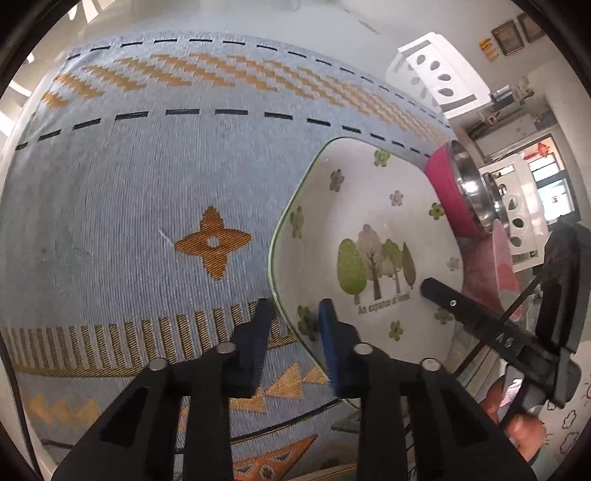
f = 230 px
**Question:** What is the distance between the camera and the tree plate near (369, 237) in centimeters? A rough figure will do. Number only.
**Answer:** 17

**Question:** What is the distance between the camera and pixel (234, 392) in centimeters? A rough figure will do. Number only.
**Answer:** 6

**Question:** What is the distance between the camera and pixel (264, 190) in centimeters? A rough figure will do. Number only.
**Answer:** 15

